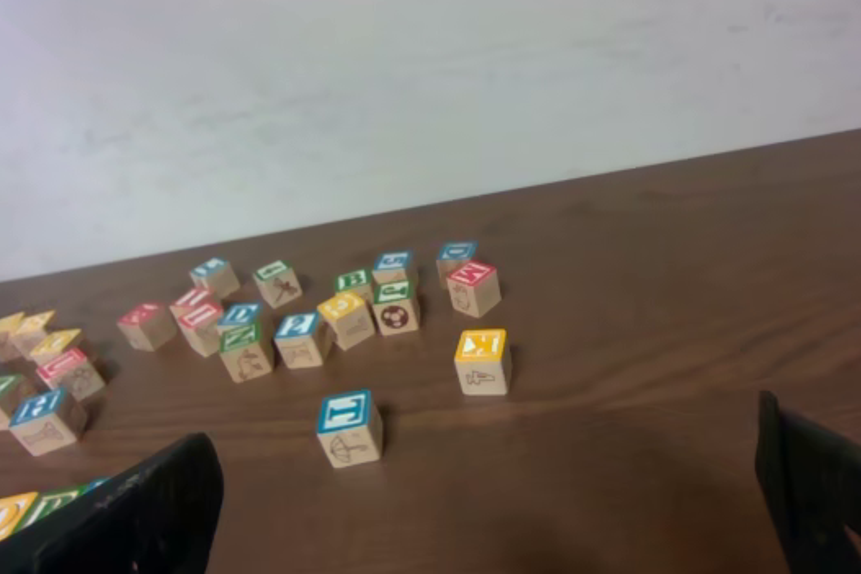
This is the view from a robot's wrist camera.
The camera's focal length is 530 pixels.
Prompt: Suppose a toss meant for the cube @ (x=48, y=421) hit the wooden block @ (x=345, y=311) instead. Did it go wide to the right or left of the target, as seen by the camera?
Response: Right.

Prompt: Exchanging the cube @ (x=48, y=421) with the wooden block @ (x=345, y=311), does the wooden block @ (x=345, y=311) travel toward the image's left or right side?
Response: Left.

